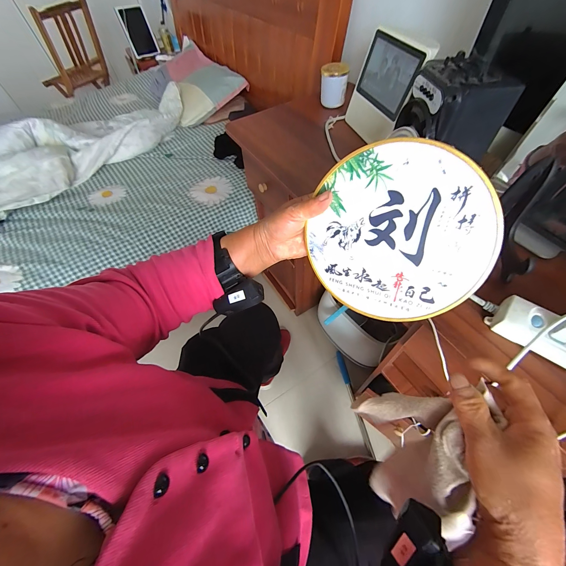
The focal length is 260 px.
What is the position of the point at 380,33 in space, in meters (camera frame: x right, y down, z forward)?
(0.202, -0.519, 0.545)

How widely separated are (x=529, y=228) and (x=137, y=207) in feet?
3.504

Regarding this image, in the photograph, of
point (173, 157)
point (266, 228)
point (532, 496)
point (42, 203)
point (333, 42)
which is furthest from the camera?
point (173, 157)

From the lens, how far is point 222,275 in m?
0.357

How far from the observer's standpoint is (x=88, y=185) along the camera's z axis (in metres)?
1.035

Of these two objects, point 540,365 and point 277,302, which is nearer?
point 540,365

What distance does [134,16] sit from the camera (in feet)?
5.358

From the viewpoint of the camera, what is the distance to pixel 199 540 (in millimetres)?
188

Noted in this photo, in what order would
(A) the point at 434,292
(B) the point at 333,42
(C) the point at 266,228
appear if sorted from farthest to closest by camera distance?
(B) the point at 333,42 > (C) the point at 266,228 > (A) the point at 434,292

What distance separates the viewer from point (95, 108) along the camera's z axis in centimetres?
151.0

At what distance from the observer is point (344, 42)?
2.522 feet

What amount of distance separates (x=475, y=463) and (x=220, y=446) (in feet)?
0.717

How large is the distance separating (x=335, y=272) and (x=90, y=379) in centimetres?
26.9

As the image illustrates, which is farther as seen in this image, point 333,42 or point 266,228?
point 333,42

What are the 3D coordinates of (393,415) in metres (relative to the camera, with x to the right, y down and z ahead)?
(0.123, 0.146, 0.291)

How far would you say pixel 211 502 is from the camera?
216 mm

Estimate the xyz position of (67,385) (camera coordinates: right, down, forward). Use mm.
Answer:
(-160, 75, 194)

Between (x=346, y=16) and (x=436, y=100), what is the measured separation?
0.574m

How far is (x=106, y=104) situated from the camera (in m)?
1.485

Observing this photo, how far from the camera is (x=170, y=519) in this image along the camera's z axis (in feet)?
0.597

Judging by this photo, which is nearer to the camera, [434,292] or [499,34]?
[434,292]

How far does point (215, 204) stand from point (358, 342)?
0.692 meters
